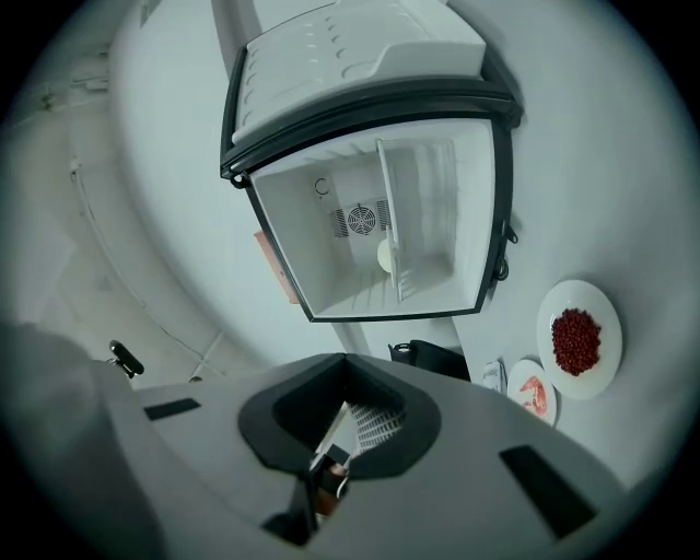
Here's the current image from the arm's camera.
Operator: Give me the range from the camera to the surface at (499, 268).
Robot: 11.1 inches
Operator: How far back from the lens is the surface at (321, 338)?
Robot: 53.3 inches
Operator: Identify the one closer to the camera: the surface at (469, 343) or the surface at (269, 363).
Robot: the surface at (469, 343)
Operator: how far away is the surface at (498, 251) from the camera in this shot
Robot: 10.7 inches
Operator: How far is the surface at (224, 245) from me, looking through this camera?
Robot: 35.7 inches
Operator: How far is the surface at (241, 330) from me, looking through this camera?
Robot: 62.9 inches
